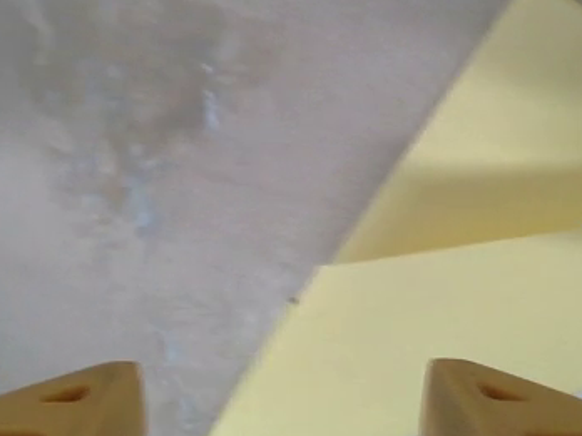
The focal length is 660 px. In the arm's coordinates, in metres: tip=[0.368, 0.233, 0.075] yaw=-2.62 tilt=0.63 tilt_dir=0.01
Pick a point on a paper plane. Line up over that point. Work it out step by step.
Paper plane: pixel (554, 258)
Spot straight below the gripper: (445, 260)
Error right in the picture ≈ 0.023 m
Error up in the picture ≈ 0.004 m
Picture right, in the arm's axes = (cos(yaw), sin(yaw)) = (cos(-2.62), sin(-2.62)) = (-0.867, -0.498)
Picture up, in the arm's axes = (-sin(yaw), cos(yaw)) = (0.498, -0.867)
Move = error right × picture right + error up × picture up = 0.023 × (-0.867, -0.498) + 0.004 × (0.498, -0.867) = (-0.018, -0.015) m
Target = tip + move = (0.368, 0.233) + (-0.018, -0.015) = (0.350, 0.218) m
Distance to move = √((-0.018)² + (-0.015)²) = 0.023 m
Lined up to begin with (within 0.02 m)? 0.023 ≥ 0.02, so no
